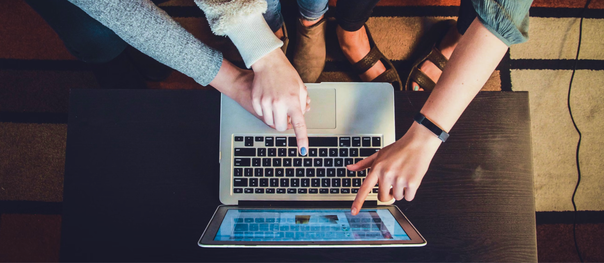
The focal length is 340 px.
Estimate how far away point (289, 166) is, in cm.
58.3
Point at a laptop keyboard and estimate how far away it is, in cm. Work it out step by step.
Position in the image: (299, 169)
Opposite edges: (232, 167), (381, 146)
Apparent span = sqrt((381 - 232)^2 + (167 - 146)^2) = 150 px
True span: about 25.9 cm
Depth = focal length * true span / apparent span = 340 * 25.9 / 150 = 58.7 cm
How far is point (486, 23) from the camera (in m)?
0.51
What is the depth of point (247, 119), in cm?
58.4
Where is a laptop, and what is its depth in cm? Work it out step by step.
Position in the image: (310, 179)
Opposite edges: (198, 242), (394, 141)
Apparent span = sqrt((394 - 198)^2 + (242 - 141)^2) = 220 px
True span: about 37.9 cm
Depth = focal length * true span / apparent span = 340 * 37.9 / 220 = 58.6 cm
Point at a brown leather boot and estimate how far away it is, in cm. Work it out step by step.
Position in the image: (310, 51)
Opposite edges: (307, 82), (312, 25)
Apparent span = sqrt((312 - 307)^2 + (82 - 25)^2) = 57 px
True span: about 15.0 cm
Depth = focal length * true span / apparent span = 340 * 15.0 / 57 = 89.5 cm
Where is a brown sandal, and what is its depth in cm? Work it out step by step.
Position in the image: (431, 56)
Opposite edges: (412, 90), (447, 19)
Apparent span = sqrt((447 - 412)^2 + (90 - 19)^2) = 79 px
True span: about 21.5 cm
Depth = focal length * true span / apparent span = 340 * 21.5 / 79 = 92.5 cm
